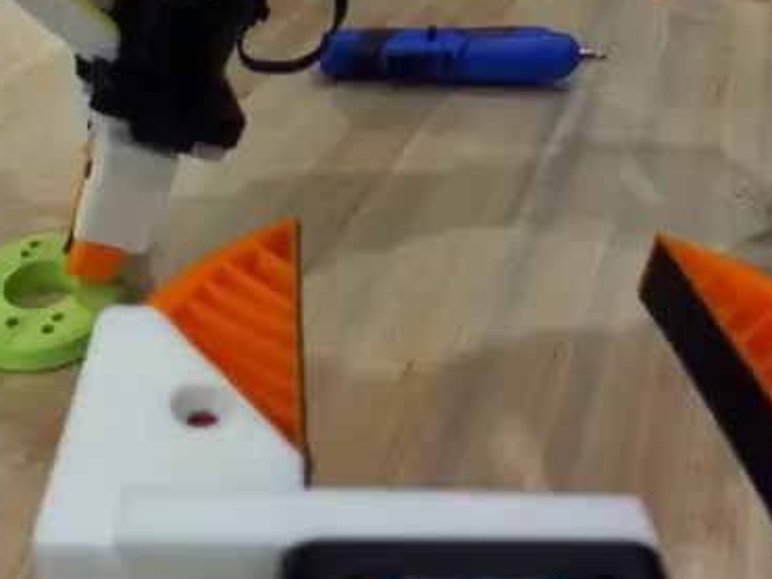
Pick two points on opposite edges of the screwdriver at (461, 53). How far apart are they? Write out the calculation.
Real span ≈ 4.4 cm
Opposite edges: (461, 28), (461, 84)
Apparent span = 84 − 28 = 56 px
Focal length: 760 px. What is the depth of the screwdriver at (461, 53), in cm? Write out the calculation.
Depth = focal length × real span / apparent span = 760 × 4.4 / 56 = 59.7 cm
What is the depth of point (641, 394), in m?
0.370
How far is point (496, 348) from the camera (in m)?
0.393
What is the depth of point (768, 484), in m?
0.154
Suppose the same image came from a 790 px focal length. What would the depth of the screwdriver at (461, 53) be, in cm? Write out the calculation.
Depth = focal length × real span / apparent span = 790 × 4.4 / 56 = 62.1 cm
